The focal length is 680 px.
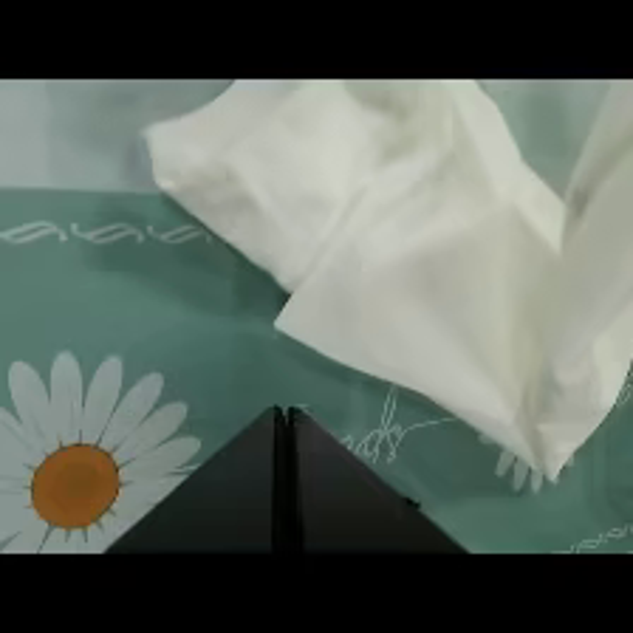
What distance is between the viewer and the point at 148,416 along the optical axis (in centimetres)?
31.8

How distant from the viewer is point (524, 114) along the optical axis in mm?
457

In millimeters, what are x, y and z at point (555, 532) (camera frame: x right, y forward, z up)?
(186, 485, -147)

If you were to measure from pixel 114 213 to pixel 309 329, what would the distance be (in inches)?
4.63

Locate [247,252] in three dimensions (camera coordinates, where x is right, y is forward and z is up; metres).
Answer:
(-0.024, 0.344, 0.038)

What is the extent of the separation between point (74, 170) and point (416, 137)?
205 millimetres

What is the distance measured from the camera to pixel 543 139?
1.538 ft

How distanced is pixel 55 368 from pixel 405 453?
0.693 feet

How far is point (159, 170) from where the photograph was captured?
1.048 ft

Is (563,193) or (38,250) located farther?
(563,193)

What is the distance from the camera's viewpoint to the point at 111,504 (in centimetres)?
30.8

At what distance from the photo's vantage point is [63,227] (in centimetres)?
29.6

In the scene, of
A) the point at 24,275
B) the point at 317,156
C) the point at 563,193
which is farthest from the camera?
the point at 563,193

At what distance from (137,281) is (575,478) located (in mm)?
359

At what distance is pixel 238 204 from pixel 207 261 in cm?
3.4

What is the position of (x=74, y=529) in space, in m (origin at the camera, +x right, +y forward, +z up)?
(-0.097, 0.299, -0.089)

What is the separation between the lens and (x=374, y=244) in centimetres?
38.4

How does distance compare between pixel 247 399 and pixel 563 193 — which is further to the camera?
pixel 563 193

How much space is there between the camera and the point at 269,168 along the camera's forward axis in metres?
0.352

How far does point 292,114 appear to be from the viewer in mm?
359

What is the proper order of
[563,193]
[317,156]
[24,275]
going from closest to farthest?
[24,275], [317,156], [563,193]

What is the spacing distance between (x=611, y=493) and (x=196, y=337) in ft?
1.210
